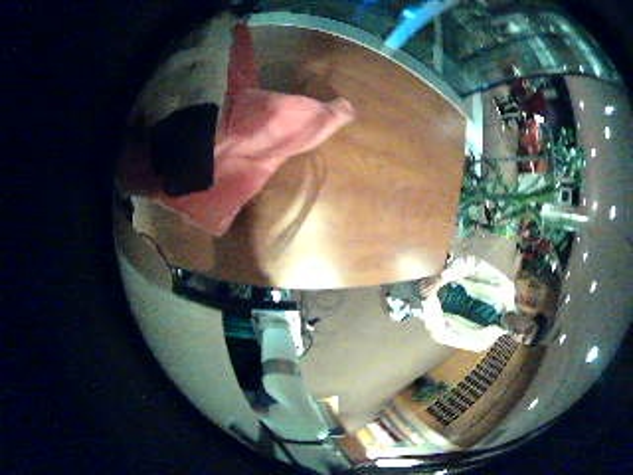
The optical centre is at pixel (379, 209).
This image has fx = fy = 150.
Can you tell how far the surface at 410,113 is from the camera?
Options: 559 mm | 349 mm

349 mm

Estimate how far from the lens the surface at 362,129 is.
Options: 155 mm | 297 mm

297 mm

Which is the far one, the surface at 323,90 or the surface at 440,248?
Options: the surface at 440,248 | the surface at 323,90

the surface at 440,248

